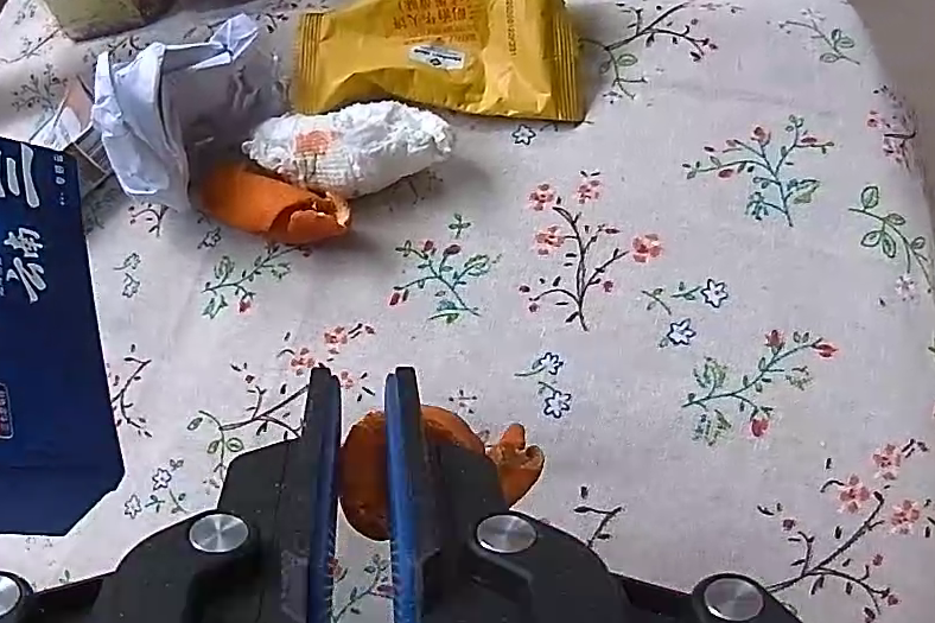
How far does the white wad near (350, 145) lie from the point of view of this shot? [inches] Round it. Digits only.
11
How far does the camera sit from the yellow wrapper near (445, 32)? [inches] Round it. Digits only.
12
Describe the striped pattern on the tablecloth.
It's not striped; it's floral.
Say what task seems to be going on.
Clearing rubbish off a table
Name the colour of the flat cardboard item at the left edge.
The cardboard item is dark blue.
